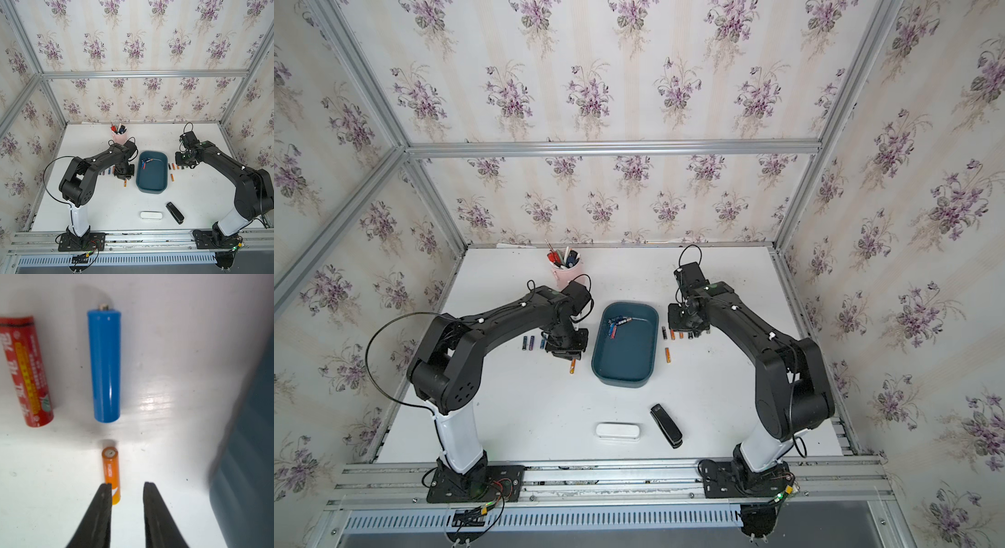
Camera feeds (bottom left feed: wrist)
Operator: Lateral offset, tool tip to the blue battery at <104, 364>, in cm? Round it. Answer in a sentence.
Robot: In the left-right direction, the blue battery at <104, 364> is displaced from the claw by 1cm left.
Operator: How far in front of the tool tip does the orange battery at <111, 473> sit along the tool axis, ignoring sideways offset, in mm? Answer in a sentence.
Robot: The along-axis distance from the fingertips to the orange battery at <111, 473> works out to 16mm.
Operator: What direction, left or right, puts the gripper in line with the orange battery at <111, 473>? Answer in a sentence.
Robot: To reach the orange battery at <111, 473>, the hand has to go left.
